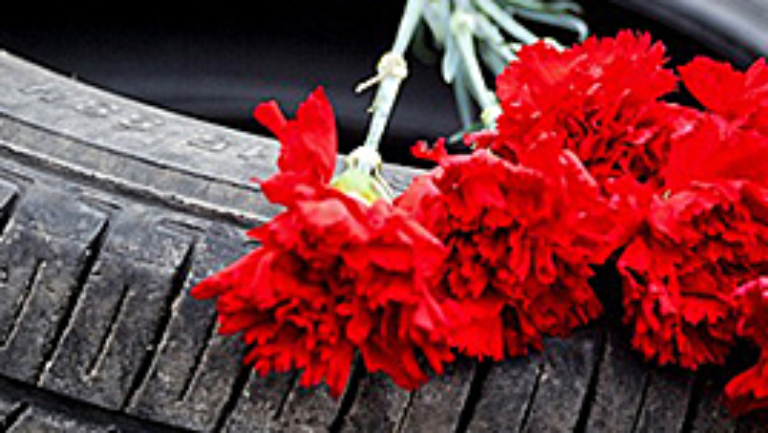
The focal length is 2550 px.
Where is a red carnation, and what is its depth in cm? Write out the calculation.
Pixel: (330, 270)
Opposite edges: (265, 104), (402, 385)
Size in pixels = sqrt((402 - 265)^2 + (385 - 104)^2) = 313 px
Actual size ≈ 9.8 cm
Depth = focal length * actual size / size in pixels = 2550 * 9.8 / 313 = 79.8 cm
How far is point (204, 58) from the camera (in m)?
1.227
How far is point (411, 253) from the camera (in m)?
0.793
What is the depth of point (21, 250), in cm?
84.5
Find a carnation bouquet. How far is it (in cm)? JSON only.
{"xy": [586, 202], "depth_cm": 81.9}
